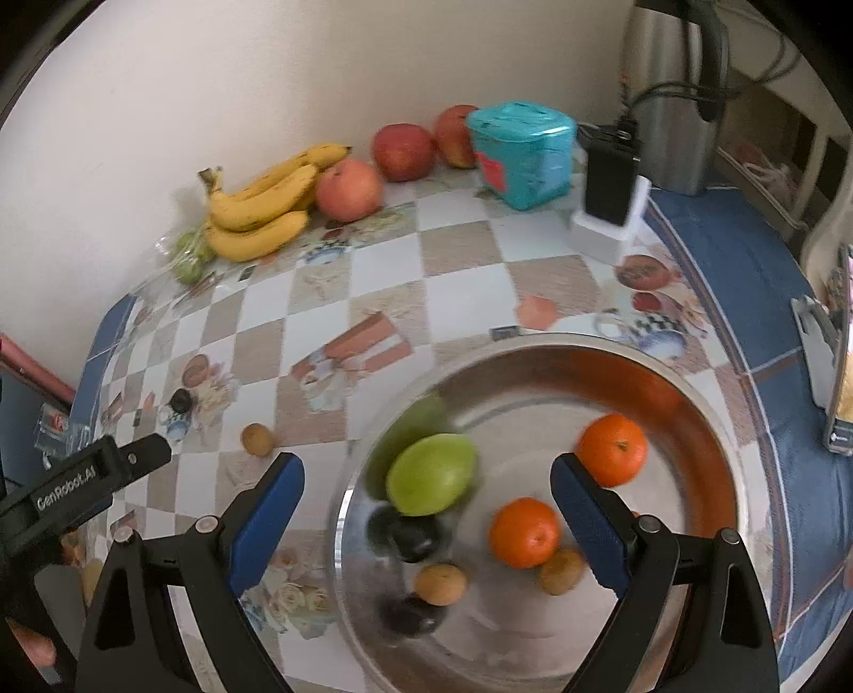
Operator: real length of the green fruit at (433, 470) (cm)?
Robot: 5.4
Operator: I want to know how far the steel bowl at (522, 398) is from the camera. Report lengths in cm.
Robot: 19.3
